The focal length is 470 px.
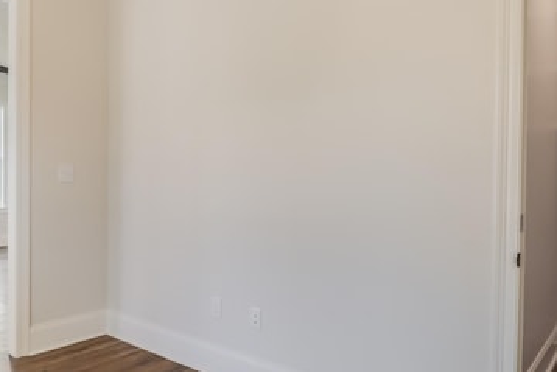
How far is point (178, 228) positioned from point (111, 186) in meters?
0.73

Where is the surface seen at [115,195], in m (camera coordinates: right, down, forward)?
(-1.18, 0.07, 3.26)

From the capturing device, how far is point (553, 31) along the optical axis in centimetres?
308

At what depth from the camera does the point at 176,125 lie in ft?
9.62

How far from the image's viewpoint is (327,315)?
2.35m

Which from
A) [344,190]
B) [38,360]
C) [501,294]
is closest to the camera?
[501,294]

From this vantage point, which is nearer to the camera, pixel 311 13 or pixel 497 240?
pixel 497 240

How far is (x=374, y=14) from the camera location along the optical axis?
7.37 ft

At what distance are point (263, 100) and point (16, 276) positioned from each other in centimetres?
190

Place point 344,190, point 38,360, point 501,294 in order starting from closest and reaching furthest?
point 501,294, point 344,190, point 38,360

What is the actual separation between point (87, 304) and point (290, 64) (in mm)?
2158

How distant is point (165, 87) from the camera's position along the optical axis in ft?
9.78

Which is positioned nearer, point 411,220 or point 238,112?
point 411,220

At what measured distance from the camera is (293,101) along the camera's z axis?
8.06ft

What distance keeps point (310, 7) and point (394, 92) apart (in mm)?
628

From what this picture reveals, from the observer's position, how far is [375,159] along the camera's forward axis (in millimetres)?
2228

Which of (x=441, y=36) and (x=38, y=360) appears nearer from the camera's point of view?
(x=441, y=36)

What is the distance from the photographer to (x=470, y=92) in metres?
2.02

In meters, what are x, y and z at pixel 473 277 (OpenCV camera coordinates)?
(0.75, 0.37, 2.01)

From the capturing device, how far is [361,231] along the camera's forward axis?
226cm

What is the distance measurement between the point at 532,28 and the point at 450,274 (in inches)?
50.6

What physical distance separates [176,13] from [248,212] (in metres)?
1.35

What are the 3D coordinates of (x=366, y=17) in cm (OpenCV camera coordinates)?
(38, -75, 227)
